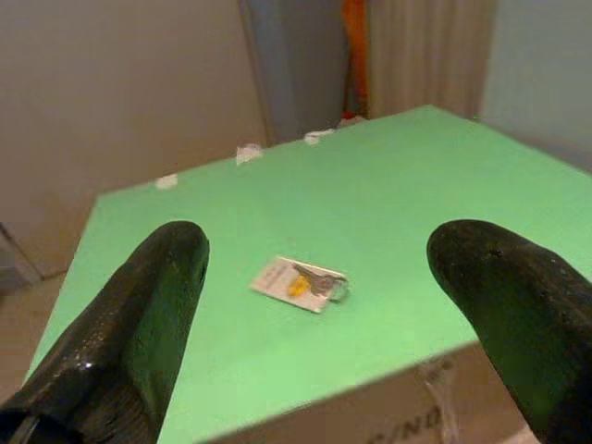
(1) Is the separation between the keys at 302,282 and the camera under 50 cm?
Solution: yep
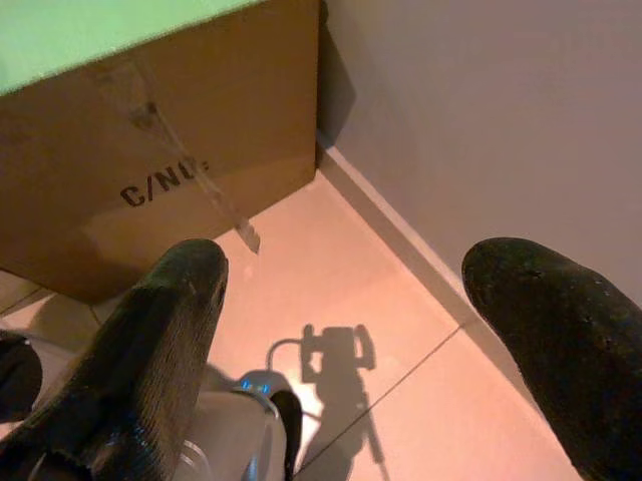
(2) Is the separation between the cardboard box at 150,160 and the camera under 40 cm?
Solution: nope
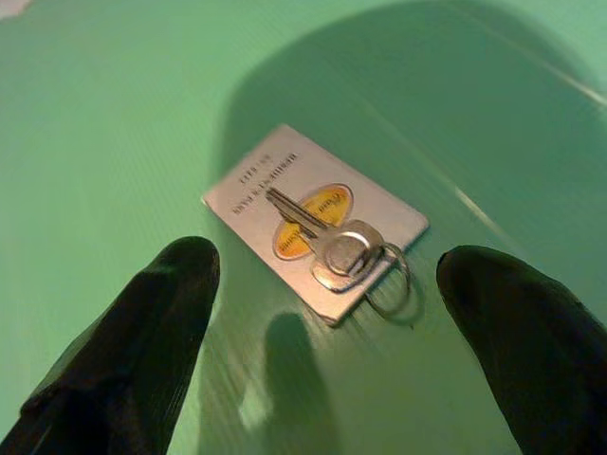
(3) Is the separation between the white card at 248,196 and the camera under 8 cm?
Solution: nope
